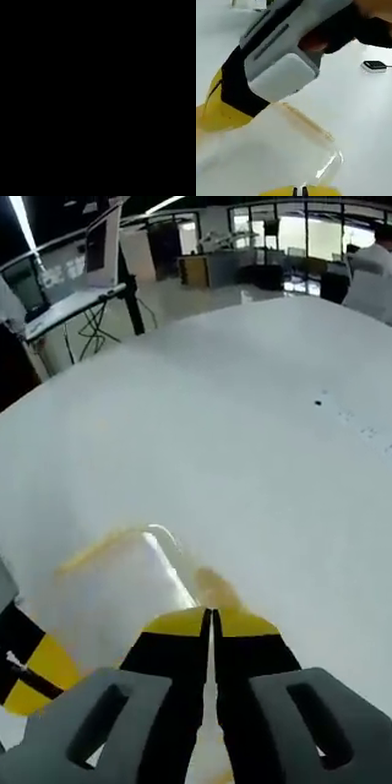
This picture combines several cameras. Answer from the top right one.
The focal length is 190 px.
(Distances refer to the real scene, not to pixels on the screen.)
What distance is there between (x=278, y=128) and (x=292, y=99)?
7.6cm

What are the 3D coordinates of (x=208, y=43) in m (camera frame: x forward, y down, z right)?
(0.419, -0.137, -0.215)

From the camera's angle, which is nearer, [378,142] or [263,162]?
[263,162]

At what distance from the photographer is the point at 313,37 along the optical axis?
0.274 feet

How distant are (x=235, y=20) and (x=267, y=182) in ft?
1.847

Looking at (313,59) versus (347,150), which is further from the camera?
(347,150)

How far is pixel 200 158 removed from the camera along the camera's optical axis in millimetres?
199

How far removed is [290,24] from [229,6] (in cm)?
79.5

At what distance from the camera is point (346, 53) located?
1.964ft

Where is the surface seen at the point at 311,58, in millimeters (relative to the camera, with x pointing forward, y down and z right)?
(94, -20, 9)

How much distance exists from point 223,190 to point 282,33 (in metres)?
0.178

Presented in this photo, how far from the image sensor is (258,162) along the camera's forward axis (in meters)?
0.220

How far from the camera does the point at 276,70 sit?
0.083 metres

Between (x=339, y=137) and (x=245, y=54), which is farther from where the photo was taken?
(x=339, y=137)

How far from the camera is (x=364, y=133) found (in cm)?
31.2

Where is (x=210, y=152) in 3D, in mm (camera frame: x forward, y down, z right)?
(211, 68, -105)

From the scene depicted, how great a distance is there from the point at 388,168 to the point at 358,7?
10.68 inches

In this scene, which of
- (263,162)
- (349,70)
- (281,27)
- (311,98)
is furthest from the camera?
(349,70)

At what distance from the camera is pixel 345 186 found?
0.727 ft

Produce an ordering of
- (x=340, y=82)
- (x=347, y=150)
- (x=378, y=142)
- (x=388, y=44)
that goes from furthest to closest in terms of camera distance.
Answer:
1. (x=340, y=82)
2. (x=378, y=142)
3. (x=347, y=150)
4. (x=388, y=44)

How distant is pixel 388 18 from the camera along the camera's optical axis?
8.4 centimetres

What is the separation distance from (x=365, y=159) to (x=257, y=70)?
0.809ft

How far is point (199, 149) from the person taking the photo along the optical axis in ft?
0.681
